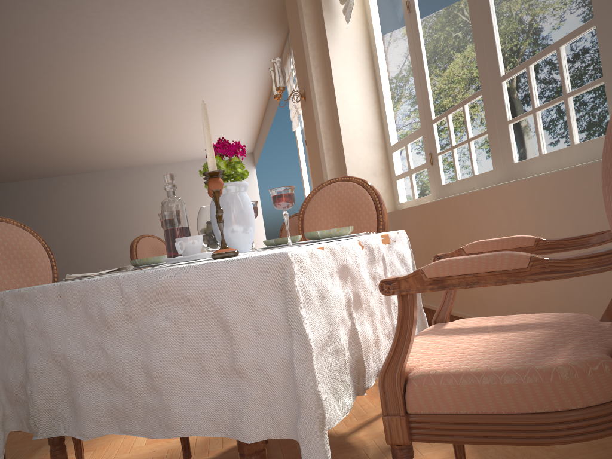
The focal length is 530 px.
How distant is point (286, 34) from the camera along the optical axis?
8.55 m

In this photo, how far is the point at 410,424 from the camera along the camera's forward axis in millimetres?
937

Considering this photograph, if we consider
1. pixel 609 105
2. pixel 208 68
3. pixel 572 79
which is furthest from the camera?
pixel 208 68

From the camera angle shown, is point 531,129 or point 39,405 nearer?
point 39,405

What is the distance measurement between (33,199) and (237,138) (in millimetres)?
7329

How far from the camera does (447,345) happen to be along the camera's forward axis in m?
1.10

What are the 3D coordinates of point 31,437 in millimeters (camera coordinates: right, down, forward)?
(-1228, 900, 2369)

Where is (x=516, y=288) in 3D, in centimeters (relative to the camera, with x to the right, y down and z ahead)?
(93, 23, 235)

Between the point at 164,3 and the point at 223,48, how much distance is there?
186 centimetres

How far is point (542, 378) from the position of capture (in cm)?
85

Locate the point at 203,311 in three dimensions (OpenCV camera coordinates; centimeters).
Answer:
(-18, 13, 92)

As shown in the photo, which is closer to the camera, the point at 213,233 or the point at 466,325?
the point at 466,325

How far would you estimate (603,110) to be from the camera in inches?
74.8

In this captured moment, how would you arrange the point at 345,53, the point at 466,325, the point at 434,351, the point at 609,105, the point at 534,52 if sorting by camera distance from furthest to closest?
the point at 345,53, the point at 534,52, the point at 609,105, the point at 466,325, the point at 434,351

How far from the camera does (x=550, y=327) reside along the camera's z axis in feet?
3.67

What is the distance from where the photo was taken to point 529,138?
2364 mm

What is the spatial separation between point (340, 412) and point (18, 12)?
738 cm

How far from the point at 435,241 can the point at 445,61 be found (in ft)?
3.42

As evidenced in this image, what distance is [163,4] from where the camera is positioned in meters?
6.92

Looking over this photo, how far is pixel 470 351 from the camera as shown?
1021 millimetres

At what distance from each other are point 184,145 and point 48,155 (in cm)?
368

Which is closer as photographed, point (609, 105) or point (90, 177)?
point (609, 105)

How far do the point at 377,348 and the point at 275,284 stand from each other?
1.31 feet
